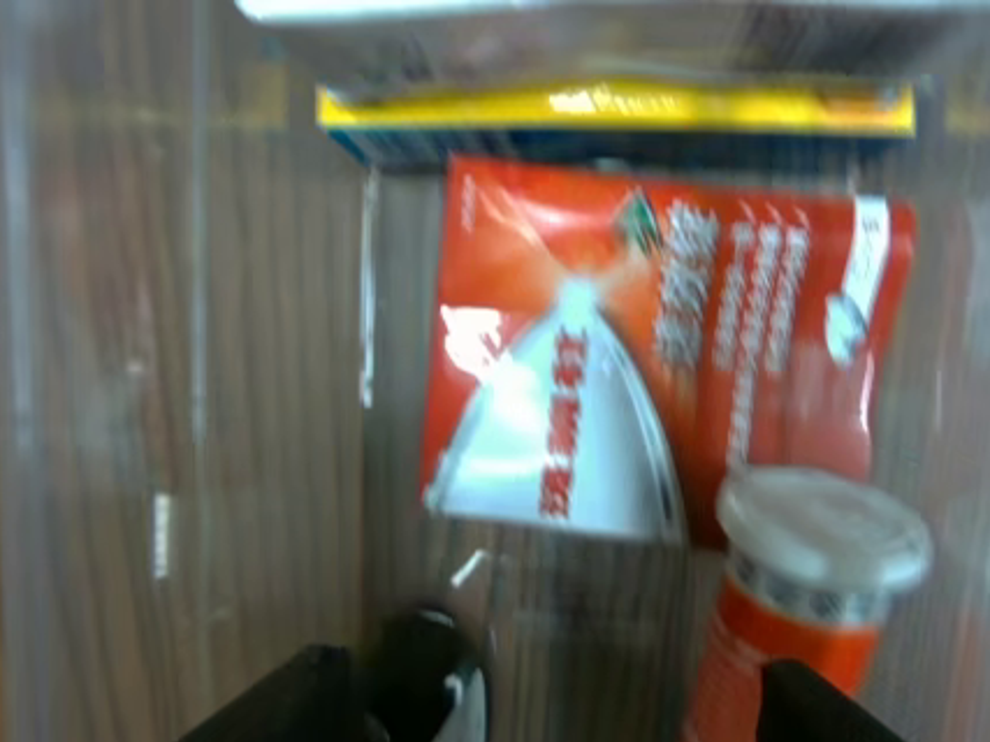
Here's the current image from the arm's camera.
**Question:** How far are the fingers' ends from the white cap at pixel <824, 532>? Roughly is fine.
**Answer:** 53 mm

